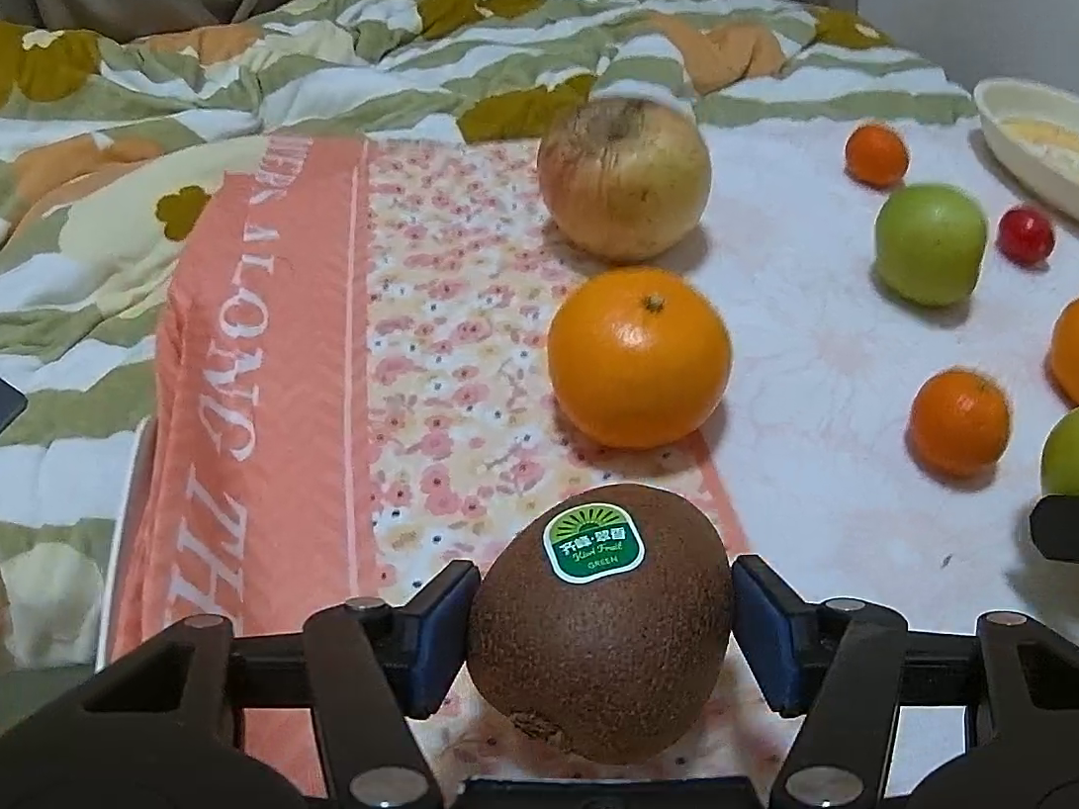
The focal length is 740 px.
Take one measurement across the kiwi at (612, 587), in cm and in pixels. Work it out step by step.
True size: about 5.5 cm
Edge pixels: (557, 747), (648, 487)
Size in the image = sqrt((648 - 557)^2 + (747 - 487)^2) = 275 px
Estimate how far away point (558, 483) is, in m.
0.23
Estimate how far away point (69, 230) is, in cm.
57.2
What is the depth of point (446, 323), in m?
0.28
